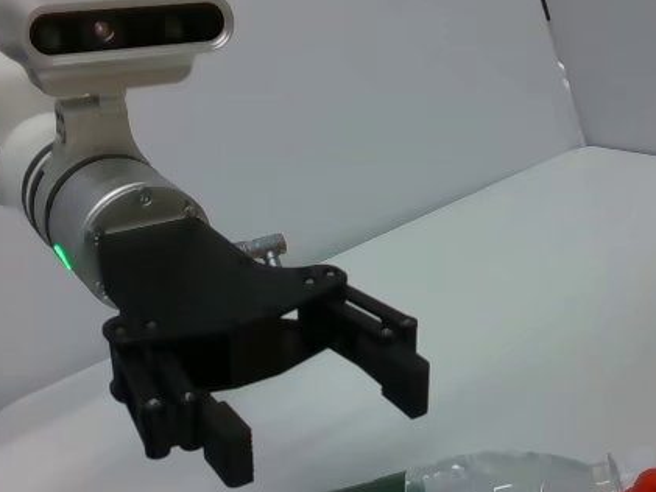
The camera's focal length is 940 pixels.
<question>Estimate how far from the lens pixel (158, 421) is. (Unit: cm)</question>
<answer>Approx. 28.0 cm.</answer>
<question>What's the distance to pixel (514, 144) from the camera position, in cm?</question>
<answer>Approx. 92.0 cm.</answer>
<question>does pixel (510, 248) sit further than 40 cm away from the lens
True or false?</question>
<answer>True.</answer>
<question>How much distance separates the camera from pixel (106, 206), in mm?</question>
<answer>Approx. 367 mm.</answer>
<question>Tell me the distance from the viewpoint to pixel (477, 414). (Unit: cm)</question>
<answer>Approx. 51.7 cm.</answer>
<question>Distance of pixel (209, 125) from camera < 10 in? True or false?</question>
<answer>False.</answer>
